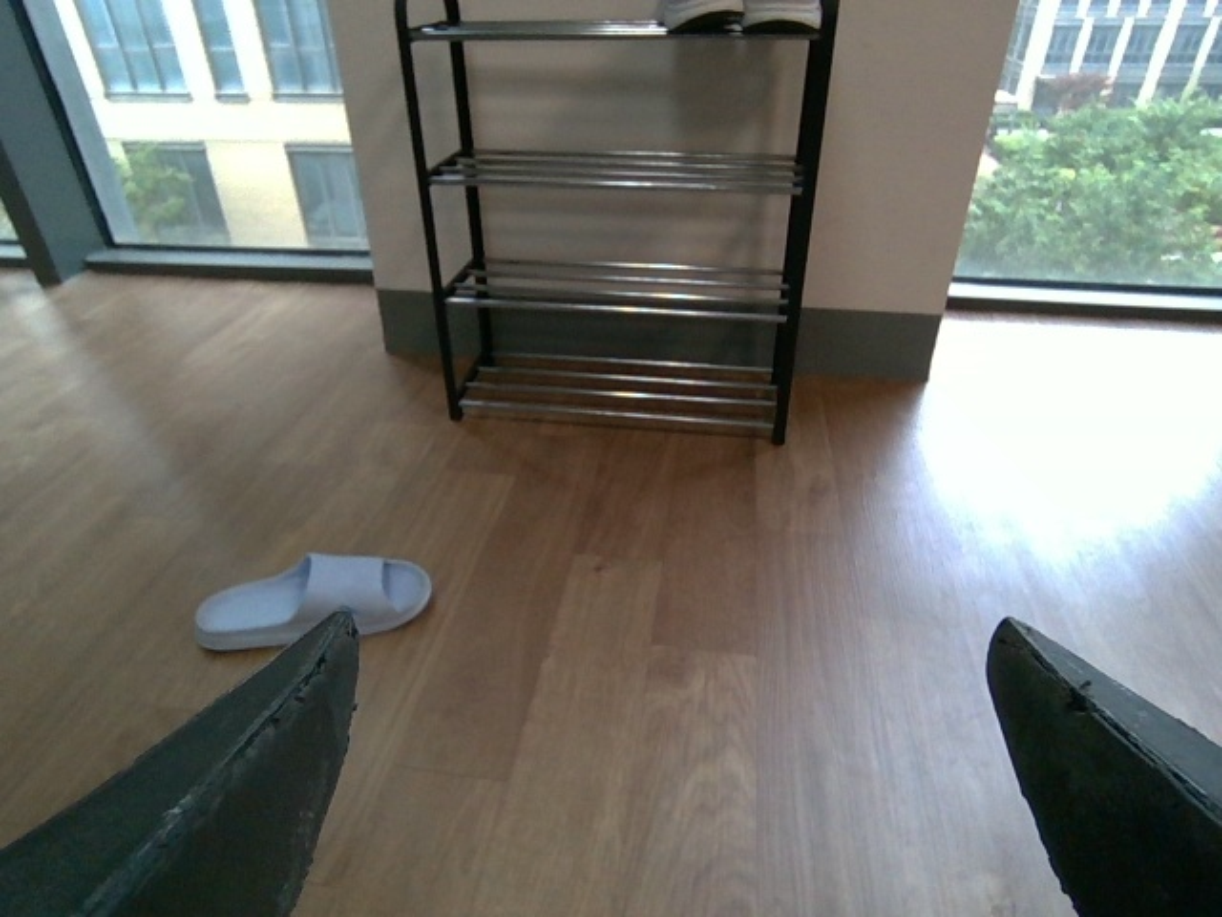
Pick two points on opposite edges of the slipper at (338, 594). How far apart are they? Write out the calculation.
Physical size ≈ 24.1 cm
Opposite edges: (197, 610), (430, 584)
Apparent size = √((430 - 197)² + (610 - 584)²) = 234 px
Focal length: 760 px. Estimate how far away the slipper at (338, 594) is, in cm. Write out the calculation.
Depth = focal length · physical size / apparent size = 760 · 24.1 / 234 = 78.3 cm
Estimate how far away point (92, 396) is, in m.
1.226
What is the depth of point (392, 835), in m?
0.611
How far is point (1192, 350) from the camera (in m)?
1.345
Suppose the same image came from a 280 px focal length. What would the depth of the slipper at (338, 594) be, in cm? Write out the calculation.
Depth = focal length · physical size / apparent size = 280 · 24.1 / 234 = 28.8 cm
